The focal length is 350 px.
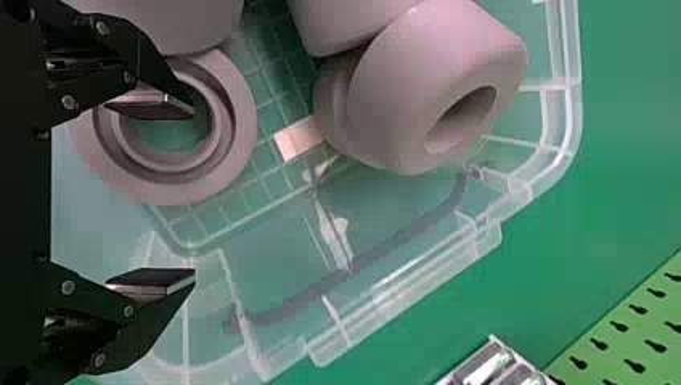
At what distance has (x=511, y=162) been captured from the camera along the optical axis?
22.6 centimetres

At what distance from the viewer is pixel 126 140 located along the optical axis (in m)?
0.21

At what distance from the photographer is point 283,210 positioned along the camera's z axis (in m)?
0.29

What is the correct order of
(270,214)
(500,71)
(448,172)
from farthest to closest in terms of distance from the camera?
1. (270,214)
2. (448,172)
3. (500,71)

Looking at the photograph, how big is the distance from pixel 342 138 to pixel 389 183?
0.06 m

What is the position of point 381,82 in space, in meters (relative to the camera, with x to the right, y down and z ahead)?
(0.022, -0.064, 0.196)

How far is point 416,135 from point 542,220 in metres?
0.33

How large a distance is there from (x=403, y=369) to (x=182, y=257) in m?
0.29

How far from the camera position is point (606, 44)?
408 millimetres

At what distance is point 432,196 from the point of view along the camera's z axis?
23.8cm

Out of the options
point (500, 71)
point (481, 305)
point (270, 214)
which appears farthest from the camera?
point (481, 305)

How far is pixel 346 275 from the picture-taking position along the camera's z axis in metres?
0.20

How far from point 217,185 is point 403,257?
0.13 m

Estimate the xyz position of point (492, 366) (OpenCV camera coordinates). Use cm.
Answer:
(18.3, 20.8, 41.9)

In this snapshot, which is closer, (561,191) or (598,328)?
(561,191)

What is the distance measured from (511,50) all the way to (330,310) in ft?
0.56

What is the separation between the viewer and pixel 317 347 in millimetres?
174

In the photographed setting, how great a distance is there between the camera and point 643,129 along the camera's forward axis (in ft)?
1.58

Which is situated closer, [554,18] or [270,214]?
[554,18]

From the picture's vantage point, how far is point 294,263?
9.04 inches

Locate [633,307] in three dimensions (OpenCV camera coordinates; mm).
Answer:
(485, 186, 570)

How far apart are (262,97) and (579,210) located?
0.45 meters
